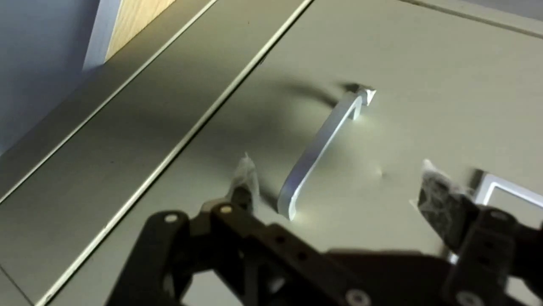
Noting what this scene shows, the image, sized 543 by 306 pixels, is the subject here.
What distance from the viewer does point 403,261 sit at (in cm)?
9.3

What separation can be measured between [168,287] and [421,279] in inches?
2.68

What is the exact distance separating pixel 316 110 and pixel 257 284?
177mm

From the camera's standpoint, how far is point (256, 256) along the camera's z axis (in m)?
0.092

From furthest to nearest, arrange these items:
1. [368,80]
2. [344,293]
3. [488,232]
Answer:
1. [368,80]
2. [488,232]
3. [344,293]

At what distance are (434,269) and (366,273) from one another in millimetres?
20

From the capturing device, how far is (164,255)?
8.9 centimetres

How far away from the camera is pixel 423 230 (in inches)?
8.05

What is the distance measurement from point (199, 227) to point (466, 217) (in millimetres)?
105

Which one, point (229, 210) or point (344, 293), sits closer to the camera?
point (344, 293)

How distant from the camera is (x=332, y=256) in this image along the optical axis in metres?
0.094

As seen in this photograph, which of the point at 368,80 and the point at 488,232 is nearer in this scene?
the point at 488,232

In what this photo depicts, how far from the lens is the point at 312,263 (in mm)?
81

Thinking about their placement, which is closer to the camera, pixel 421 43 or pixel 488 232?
pixel 488 232

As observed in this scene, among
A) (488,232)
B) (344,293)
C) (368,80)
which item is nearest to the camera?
(344,293)

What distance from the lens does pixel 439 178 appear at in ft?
0.483

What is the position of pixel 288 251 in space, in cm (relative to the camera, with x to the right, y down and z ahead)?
(0.4, 2.7, 8.7)

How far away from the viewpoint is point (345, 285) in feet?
0.236

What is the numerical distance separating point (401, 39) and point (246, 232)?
25.8cm

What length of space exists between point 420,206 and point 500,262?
0.261ft

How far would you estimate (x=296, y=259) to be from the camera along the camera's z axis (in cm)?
8.4

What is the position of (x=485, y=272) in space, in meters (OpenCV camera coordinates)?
(0.053, 0.030, 0.079)

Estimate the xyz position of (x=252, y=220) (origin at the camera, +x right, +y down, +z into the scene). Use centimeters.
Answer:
(-0.7, 2.3, 10.7)
